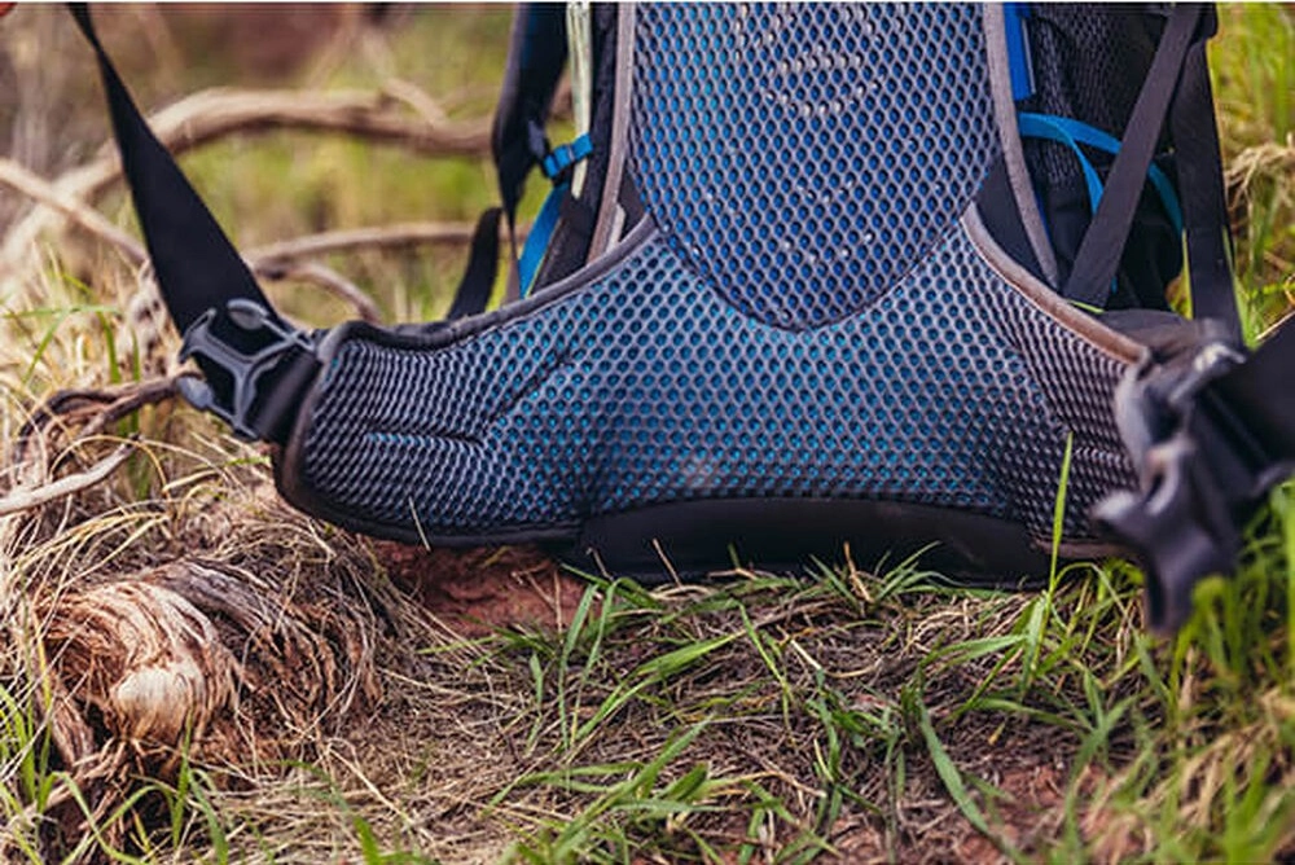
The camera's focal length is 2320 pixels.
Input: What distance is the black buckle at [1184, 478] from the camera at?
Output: Approximately 74.7 cm.
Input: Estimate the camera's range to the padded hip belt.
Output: Approximately 97.3 cm.
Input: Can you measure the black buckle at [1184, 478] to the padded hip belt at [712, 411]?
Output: Approximately 27.0 cm.
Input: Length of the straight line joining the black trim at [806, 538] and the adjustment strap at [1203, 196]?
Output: Approximately 21.8 cm.
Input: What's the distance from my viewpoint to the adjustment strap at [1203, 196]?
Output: Approximately 96.5 cm.
